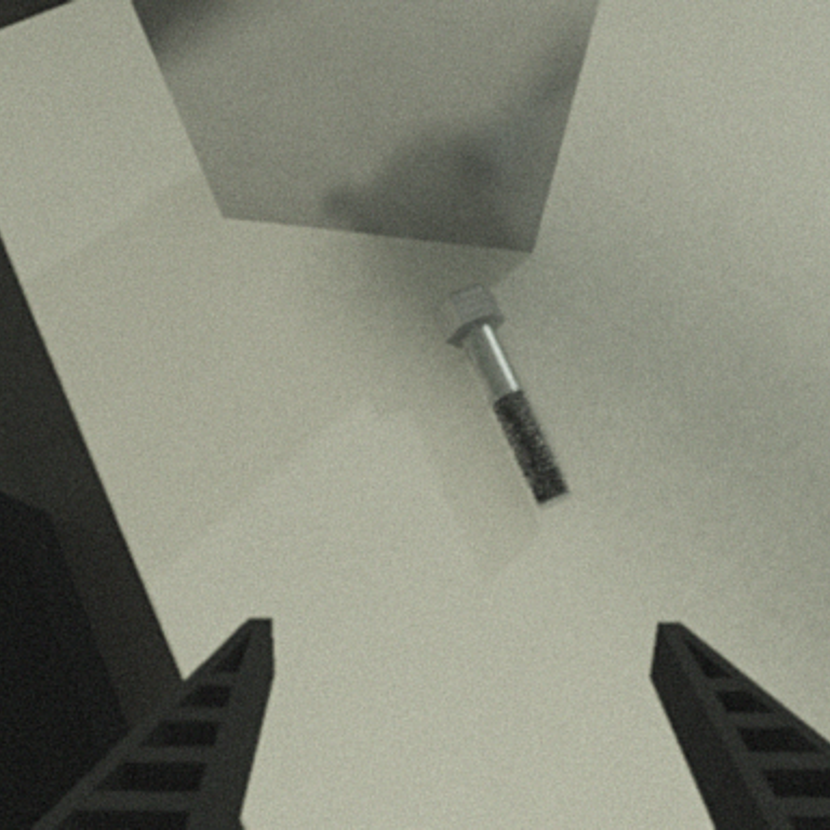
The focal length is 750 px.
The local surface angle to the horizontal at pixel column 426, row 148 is 90°.
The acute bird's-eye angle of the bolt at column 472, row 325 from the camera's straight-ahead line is 21°.
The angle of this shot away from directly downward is 20°.
